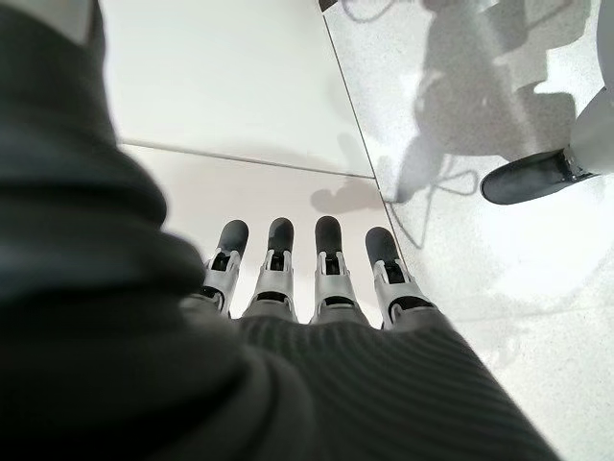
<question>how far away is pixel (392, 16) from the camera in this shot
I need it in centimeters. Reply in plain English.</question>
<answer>Pixel (392, 16) is at a depth of 51.7 centimeters.</answer>
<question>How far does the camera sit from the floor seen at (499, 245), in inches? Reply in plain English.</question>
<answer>Seen from the camera, the floor seen at (499, 245) lies at a depth of 18.0 inches.</answer>
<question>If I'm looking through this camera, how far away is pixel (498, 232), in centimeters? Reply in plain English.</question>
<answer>Pixel (498, 232) sits 45.7 centimeters from the camera.</answer>
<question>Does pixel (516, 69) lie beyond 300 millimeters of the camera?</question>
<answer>Yes.</answer>
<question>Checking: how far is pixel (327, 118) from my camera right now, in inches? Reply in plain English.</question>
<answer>From the lens, pixel (327, 118) is about 15.6 inches away.</answer>
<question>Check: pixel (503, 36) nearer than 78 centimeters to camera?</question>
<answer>Yes.</answer>
